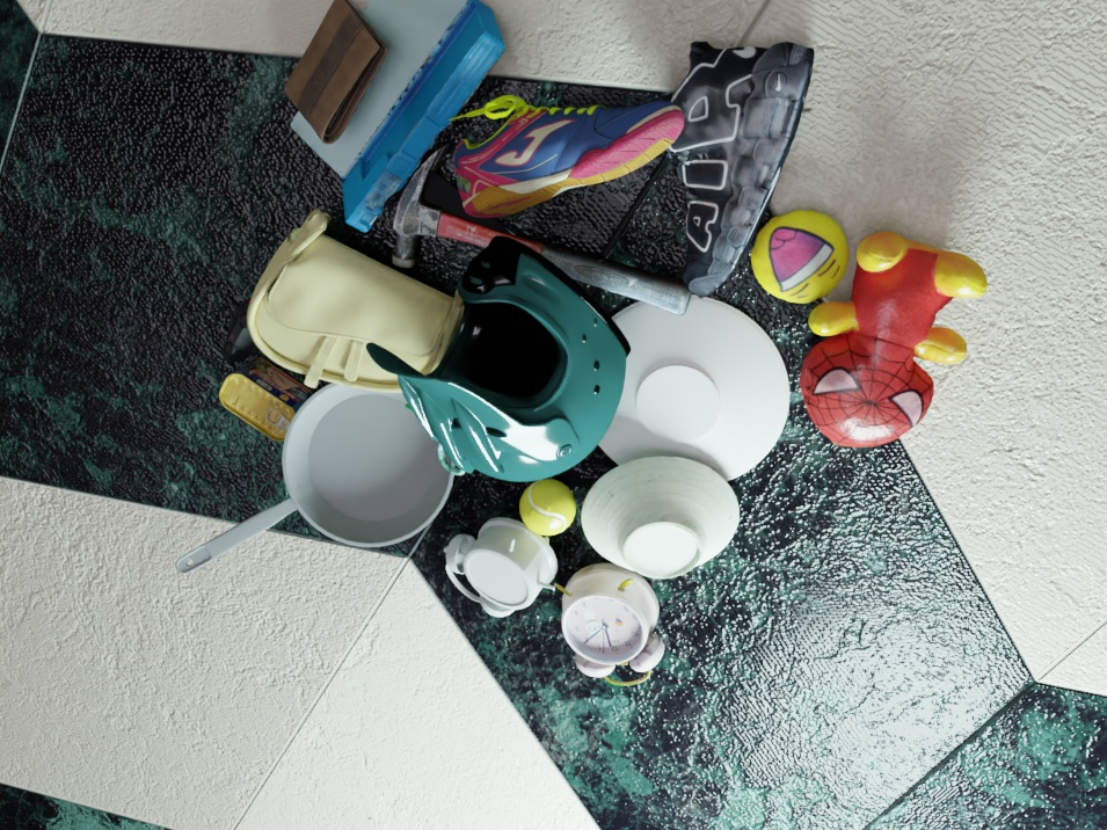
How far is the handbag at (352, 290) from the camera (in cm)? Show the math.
Edge pixels: (268, 261), (436, 368)
Real span parallel to the image plane ≈ 21.7 cm
Span in the image = √((436 - 268)² + (368 - 261)²) = 199 px
Focal length ≈ 1060 px
Depth = focal length × real span / span in the image = 1060 × 21.7 / 199 = 115.6 cm
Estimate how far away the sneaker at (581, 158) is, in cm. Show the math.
Edge pixels: (457, 185), (680, 108)
Real span parallel to the image plane ≈ 22.2 cm
Span in the image = √((680 - 457)² + (185 - 108)²) = 236 px
Depth = focal length × real span / span in the image = 1060 × 22.2 / 236 = 99.7 cm
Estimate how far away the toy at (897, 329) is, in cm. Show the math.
Edge pixels: (963, 254), (832, 443)
Real span parallel to the image plane ≈ 22.4 cm
Span in the image = √((963 - 832)² + (443 - 254)²) = 230 px
Depth = focal length × real span / span in the image = 1060 × 22.4 / 230 = 103.2 cm
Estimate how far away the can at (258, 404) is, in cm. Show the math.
Edge pixels: (226, 376), (292, 418)
Real span parallel to the image plane ≈ 9.4 cm
Span in the image = √((292 - 226)² + (418 - 376)²) = 78 px
Depth = focal length × real span / span in the image = 1060 × 9.4 / 78 = 127.7 cm
